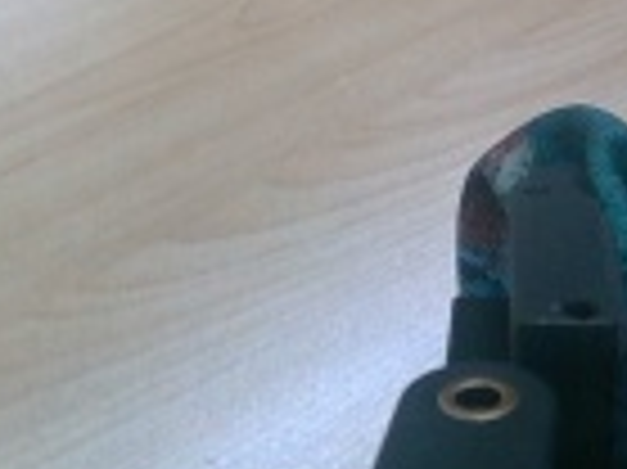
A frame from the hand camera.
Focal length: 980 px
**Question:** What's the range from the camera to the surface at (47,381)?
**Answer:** roughly 23.8 cm

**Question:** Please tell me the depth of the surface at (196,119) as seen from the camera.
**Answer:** roughly 27.7 cm

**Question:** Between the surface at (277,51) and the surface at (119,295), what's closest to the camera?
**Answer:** the surface at (119,295)

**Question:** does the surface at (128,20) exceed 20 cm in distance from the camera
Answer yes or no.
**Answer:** yes

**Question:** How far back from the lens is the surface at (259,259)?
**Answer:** roughly 25.5 cm

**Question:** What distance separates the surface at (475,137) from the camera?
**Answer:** roughly 27.7 cm

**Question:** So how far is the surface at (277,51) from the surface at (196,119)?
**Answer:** roughly 3.3 cm

